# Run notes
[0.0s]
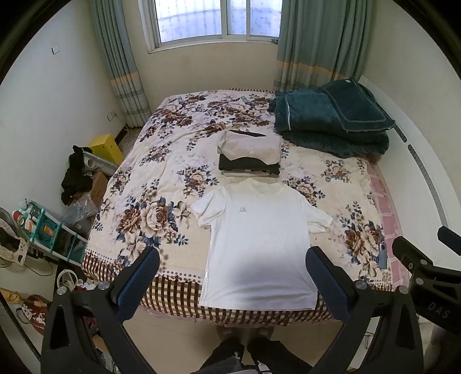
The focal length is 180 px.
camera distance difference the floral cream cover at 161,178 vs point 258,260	9.3 inches.
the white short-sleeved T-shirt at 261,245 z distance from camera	26.1 inches.
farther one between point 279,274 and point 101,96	Point 101,96.
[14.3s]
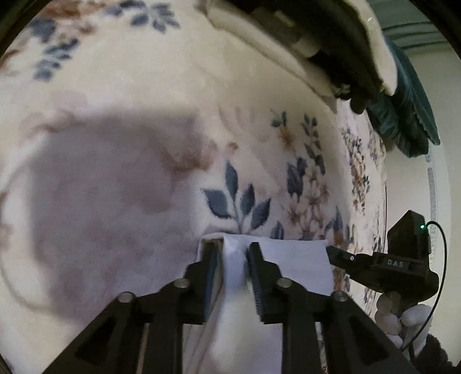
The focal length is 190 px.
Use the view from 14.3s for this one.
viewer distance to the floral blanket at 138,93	4.8 inches.
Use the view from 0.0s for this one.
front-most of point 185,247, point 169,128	Point 185,247.
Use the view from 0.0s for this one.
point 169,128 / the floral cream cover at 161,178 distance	17.7 inches.
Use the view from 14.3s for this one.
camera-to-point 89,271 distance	3.5 inches.
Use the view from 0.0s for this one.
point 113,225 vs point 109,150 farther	Point 109,150.
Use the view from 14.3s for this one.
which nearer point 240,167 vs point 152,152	Point 152,152.
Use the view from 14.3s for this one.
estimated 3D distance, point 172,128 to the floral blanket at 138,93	1.7 inches.
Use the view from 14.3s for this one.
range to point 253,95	7.7 inches.
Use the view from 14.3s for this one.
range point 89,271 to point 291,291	4.9 inches.
